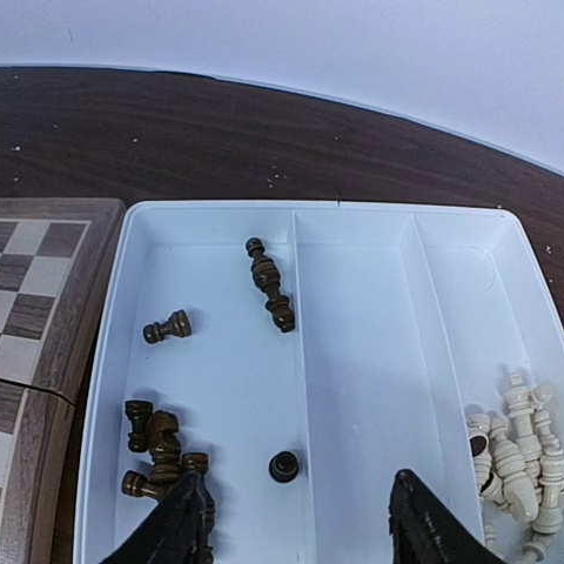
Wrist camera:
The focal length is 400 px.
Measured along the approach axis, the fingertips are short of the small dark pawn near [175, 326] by 12.9 centimeters.
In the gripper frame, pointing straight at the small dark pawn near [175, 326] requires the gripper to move down.
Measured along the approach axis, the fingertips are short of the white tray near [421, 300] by 15.5 centimeters.
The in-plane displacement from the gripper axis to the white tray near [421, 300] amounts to 7.9 centimeters right and 2.3 centimeters down.
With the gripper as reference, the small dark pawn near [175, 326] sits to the left.
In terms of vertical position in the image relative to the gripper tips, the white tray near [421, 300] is further up.
